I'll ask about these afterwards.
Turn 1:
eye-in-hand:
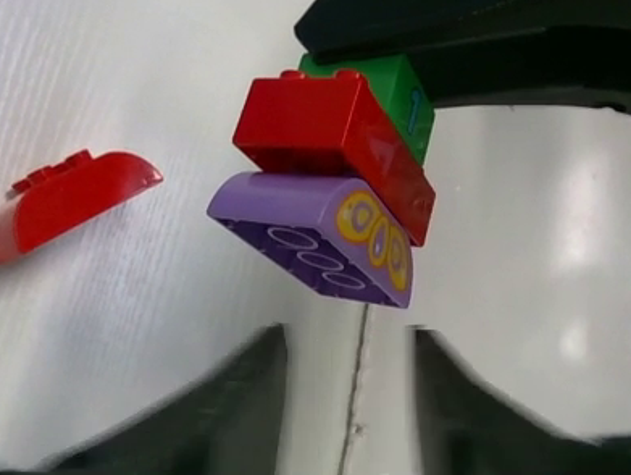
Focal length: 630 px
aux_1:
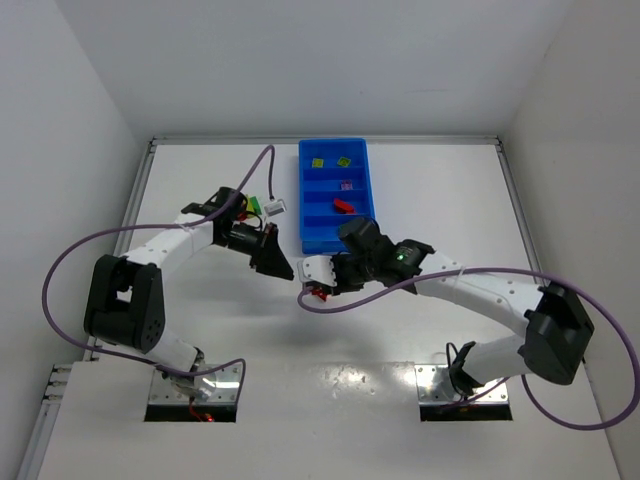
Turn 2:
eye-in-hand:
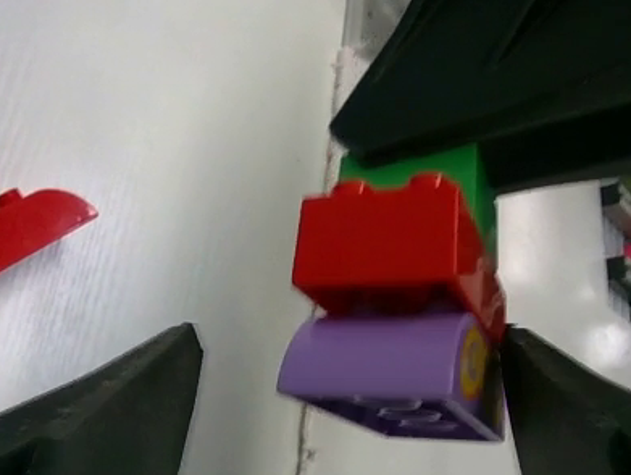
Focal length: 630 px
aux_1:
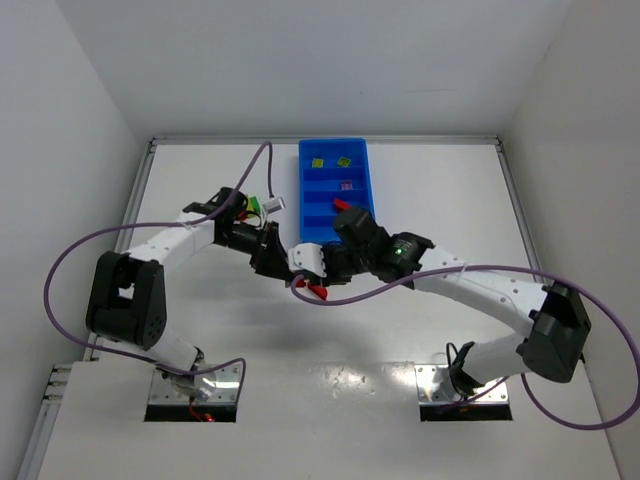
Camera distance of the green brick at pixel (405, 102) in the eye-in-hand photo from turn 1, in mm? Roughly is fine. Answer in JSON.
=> {"estimate_mm": 173}
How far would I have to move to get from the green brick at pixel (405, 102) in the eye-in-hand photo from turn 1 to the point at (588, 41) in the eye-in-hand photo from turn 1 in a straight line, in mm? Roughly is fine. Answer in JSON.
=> {"estimate_mm": 54}
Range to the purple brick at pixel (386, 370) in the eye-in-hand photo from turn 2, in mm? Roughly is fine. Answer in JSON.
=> {"estimate_mm": 105}
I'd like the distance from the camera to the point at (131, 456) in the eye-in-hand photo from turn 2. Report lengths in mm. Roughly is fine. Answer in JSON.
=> {"estimate_mm": 116}
